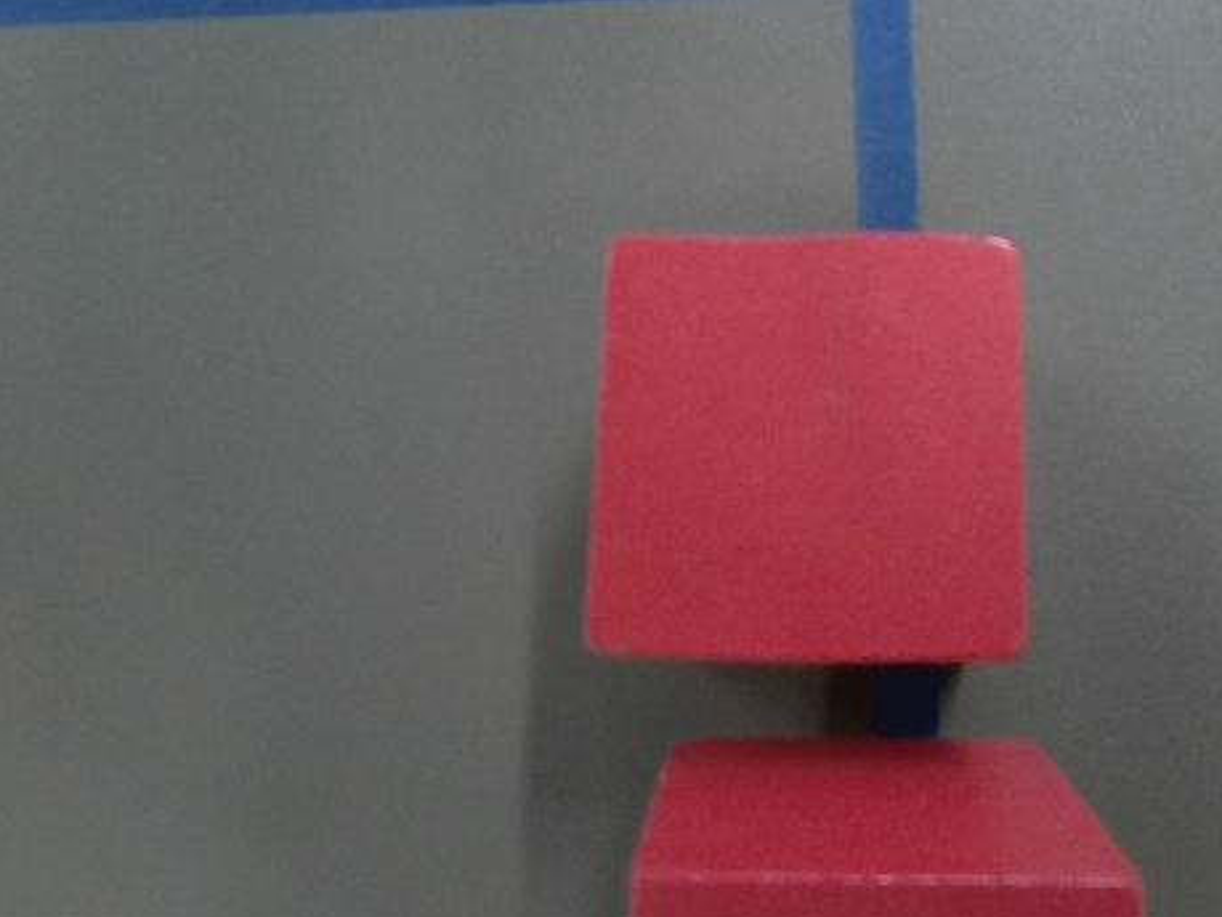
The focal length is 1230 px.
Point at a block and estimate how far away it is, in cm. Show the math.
Pixel: (808, 458)
Endpoints: (807, 237), (807, 663)
Span in pixels = 663 − 237 = 426 px
True span ≈ 5.0 cm
Depth = focal length × true span / span in pixels = 1230 × 5.0 / 426 = 14.4 cm
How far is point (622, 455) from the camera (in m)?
0.14
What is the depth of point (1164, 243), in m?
0.20
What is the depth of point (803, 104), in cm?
20.4
